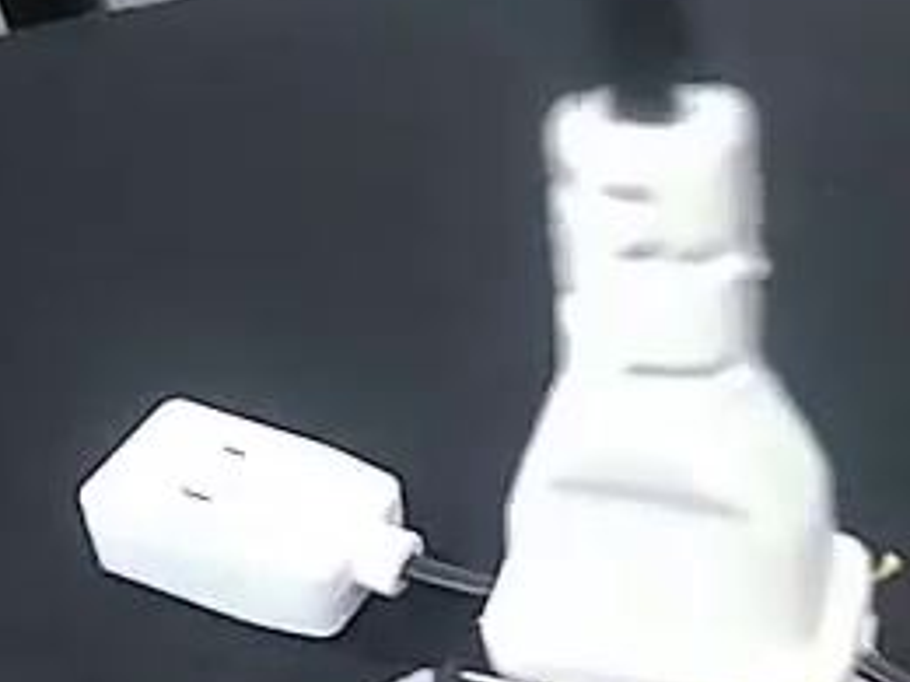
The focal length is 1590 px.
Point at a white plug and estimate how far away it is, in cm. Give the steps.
Location: (225, 515)
Opposite edges: (98, 471), (404, 573)
Size in pixels = sqrt((404 - 98)^2 + (573 - 471)^2) = 323 px
Physical size ≈ 5.6 cm
Depth = focal length * physical size / size in pixels = 1590 * 5.6 / 323 = 27.6 cm
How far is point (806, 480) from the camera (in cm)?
9.6
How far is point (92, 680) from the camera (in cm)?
26.0
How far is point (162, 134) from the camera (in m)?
0.384
